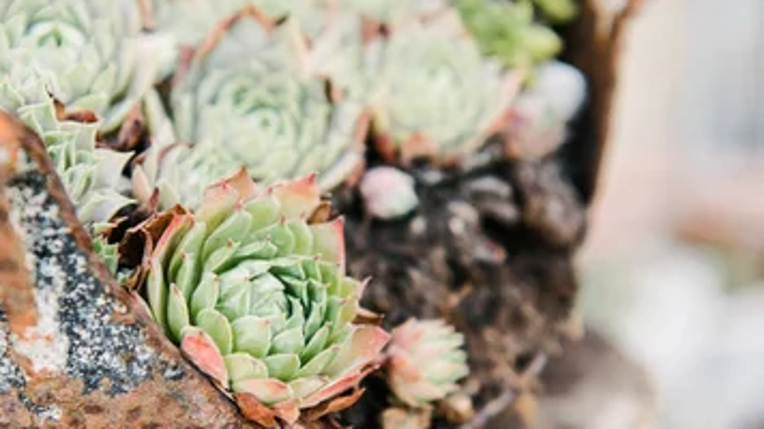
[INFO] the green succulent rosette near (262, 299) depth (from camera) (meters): 0.513
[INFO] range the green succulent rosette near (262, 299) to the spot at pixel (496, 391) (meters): 0.102
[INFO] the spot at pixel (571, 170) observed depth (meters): 0.640
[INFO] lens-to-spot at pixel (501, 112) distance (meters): 0.602
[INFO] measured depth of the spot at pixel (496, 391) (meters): 0.588
